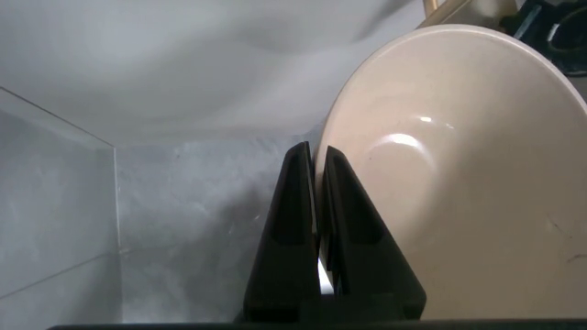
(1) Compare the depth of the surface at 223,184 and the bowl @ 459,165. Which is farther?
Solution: surface at 223,184
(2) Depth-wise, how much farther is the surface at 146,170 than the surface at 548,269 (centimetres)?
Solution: 55
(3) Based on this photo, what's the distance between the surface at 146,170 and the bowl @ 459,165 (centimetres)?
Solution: 68
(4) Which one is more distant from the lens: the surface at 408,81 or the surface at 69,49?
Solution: surface at 69,49
